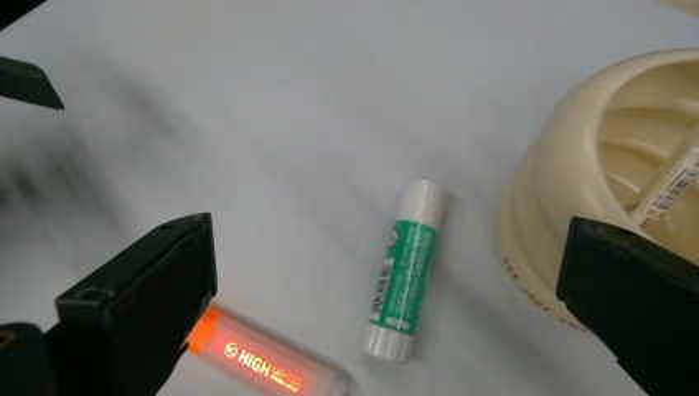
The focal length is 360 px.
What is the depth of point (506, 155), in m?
0.22
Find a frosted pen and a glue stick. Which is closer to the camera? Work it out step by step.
Frosted pen: at (676, 177), depth ≈ 13.1 cm
Glue stick: at (391, 325), depth ≈ 17.5 cm
Depths: 13.1 < 17.5
Closer to the camera: frosted pen
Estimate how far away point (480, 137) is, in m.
0.23
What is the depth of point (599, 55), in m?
0.24
